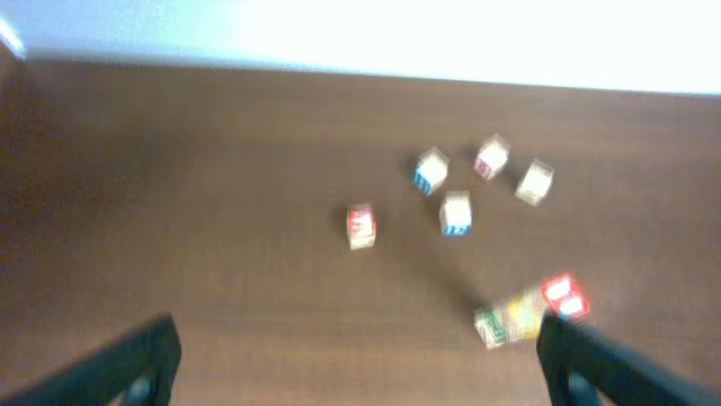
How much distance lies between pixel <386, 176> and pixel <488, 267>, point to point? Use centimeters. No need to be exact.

about 18 cm

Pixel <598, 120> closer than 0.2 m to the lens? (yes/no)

no

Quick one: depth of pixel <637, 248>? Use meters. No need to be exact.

about 0.47 m

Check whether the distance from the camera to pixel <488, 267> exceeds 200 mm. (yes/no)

yes

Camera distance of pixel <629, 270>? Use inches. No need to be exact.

about 18 in

